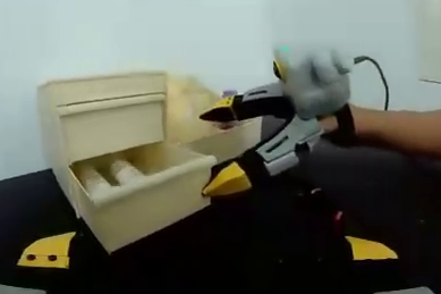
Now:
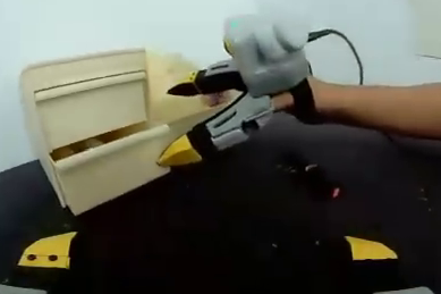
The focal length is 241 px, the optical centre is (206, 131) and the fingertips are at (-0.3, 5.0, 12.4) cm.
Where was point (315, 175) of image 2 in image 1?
[321, 198]
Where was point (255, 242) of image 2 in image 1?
[263, 255]
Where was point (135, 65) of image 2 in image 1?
[156, 87]
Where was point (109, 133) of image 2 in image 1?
[129, 151]
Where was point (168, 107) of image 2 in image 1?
[183, 128]
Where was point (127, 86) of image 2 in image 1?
[147, 107]
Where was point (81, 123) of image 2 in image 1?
[101, 139]
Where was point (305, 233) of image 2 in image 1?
[310, 249]
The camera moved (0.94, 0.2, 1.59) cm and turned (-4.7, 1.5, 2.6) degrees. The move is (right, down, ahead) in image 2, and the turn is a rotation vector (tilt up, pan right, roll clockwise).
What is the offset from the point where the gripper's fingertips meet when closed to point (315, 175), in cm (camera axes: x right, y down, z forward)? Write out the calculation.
Match in image 1: (321, 198)
Lens distortion: too large to triangulate
Depth ~ 23.2 cm
Right of the camera ~ 11.5 cm
Down from the camera ~ 4.7 cm
From the fingertips = (right, down, depth) - fingertips = (11.5, 4.7, 23.2) - (-0.3, 5.0, 12.4) = (11.8, -0.3, 10.8) cm
If I closed now, would that point be between the fingertips? no
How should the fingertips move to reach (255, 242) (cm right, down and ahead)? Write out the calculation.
Match in image 1: (263, 255)
Lens distortion: too large to triangulate
Depth ~ 16.2 cm
Right of the camera ~ 3.7 cm
Down from the camera ~ 8.2 cm
From the fingertips = (right, down, depth) - fingertips = (3.7, 8.2, 16.2) - (-0.3, 5.0, 12.4) = (4.0, 3.2, 3.8) cm
If I closed now, would that point be between the fingertips? no
